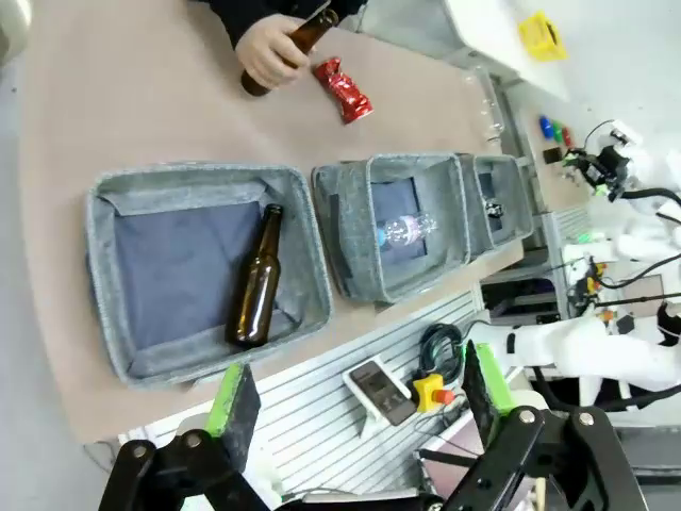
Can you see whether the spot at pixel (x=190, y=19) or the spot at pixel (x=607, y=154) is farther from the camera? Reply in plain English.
The spot at pixel (x=607, y=154) is further away.
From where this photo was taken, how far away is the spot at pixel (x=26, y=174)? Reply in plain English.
33.7 centimetres or so.
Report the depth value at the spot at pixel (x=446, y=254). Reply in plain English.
That's 77.0 centimetres.
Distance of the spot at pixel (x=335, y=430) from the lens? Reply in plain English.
The spot at pixel (x=335, y=430) sits about 74.6 centimetres away.
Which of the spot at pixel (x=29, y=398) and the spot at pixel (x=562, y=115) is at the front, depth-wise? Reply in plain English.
The spot at pixel (x=29, y=398) is closest.
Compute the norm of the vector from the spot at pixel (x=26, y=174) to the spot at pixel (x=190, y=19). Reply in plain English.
Approximately 34.3 centimetres.
